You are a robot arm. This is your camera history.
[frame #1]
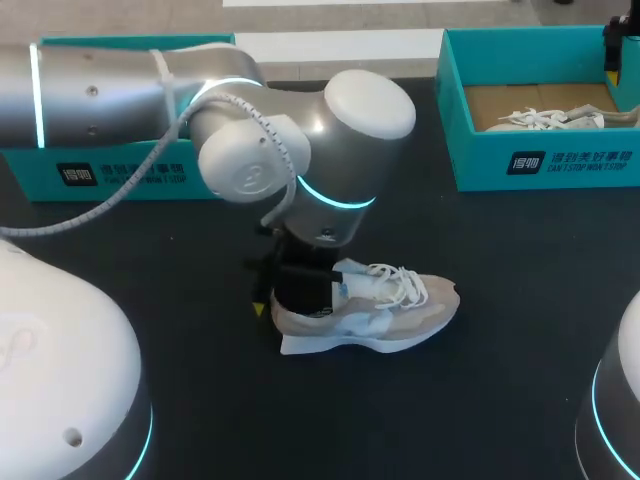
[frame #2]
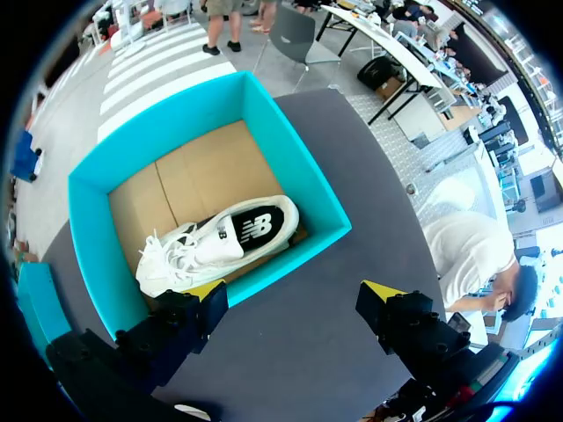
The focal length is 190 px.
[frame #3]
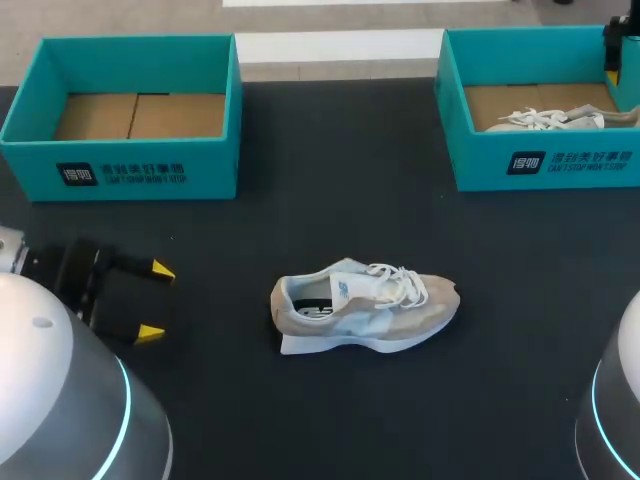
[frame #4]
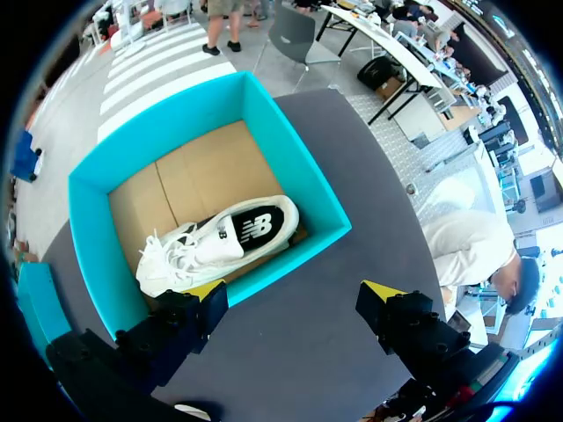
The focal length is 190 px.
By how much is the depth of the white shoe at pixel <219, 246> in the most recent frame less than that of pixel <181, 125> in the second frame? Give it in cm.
4.6 centimetres
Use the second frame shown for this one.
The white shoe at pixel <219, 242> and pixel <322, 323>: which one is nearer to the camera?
the white shoe at pixel <219, 242>
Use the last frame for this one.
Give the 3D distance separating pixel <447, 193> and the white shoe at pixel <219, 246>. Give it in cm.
82.2 centimetres
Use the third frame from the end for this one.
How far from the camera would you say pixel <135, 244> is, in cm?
25.7 centimetres
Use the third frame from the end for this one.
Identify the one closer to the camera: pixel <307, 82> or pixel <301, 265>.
pixel <301, 265>
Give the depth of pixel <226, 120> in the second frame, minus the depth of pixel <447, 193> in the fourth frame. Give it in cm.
-24.5 centimetres
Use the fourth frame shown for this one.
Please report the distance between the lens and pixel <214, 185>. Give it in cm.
32.0 centimetres
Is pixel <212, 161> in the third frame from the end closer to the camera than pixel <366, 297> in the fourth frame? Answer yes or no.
no
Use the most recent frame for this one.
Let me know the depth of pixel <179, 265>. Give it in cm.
21.0 centimetres
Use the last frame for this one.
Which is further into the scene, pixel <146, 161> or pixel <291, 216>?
pixel <146, 161>
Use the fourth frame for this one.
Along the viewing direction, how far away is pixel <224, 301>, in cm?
10.3 centimetres
